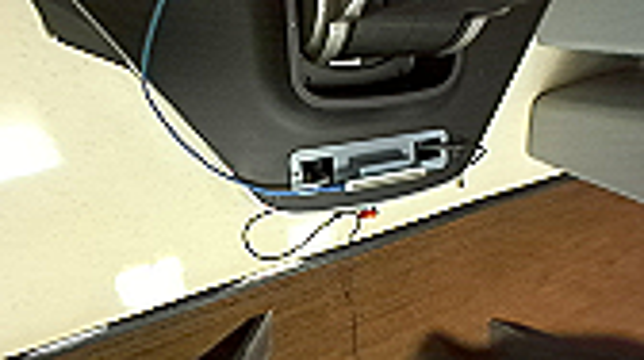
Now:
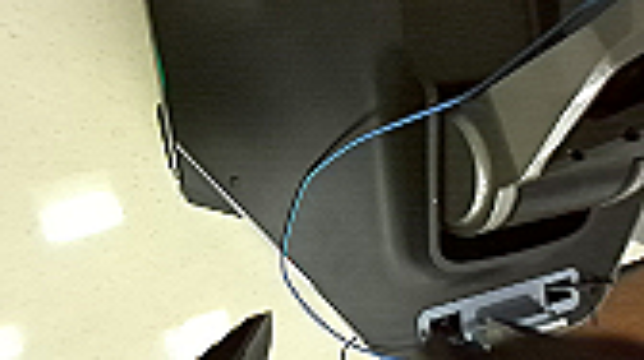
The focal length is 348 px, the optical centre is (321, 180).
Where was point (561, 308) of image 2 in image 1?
[431, 165]
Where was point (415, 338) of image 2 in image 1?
[288, 178]
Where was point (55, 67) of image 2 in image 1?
out of view
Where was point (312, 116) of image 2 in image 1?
out of view
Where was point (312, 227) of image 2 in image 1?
[174, 49]
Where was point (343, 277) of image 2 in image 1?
[210, 106]
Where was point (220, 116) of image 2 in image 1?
out of view
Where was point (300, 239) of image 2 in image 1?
[162, 60]
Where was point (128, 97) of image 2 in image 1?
out of view
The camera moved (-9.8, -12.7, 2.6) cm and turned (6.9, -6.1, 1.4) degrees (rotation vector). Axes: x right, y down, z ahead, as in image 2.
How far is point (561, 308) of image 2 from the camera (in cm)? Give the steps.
In image 1: (431, 165)
Lens distortion: small
Corrected for the turn = (431, 165) rotated by (-6.9, 6.1, -1.4) degrees = (474, 204)
Shift in y = 204 - 308 = -104 px
Pixels from centre = 204 - 180 = 24 px
Depth = (focal length * move down - pixels from centre * move ahead) / shift = (348 * (-12.7) - 24 * 2.6) / (-104) = (-4419.6 - 62.4) / (-104) = -4482 / (-104) = 43.1 cm
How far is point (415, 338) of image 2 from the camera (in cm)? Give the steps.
In image 1: (288, 178)
Lens distortion: small
Corrected for the turn = (288, 178) rotated by (-6.9, 6.1, -1.4) degrees = (326, 220)
Shift in y = 220 - 338 = -118 px
Pixels from centre = 220 - 180 = 40 px
Depth = (focal length * move down - pixels from centre * move ahead) / shift = (348 * (-12.7) - 40 * 2.6) / (-118) = (-4419.6 - 104) / (-118) = -4523.6 / (-118) = 38.3 cm
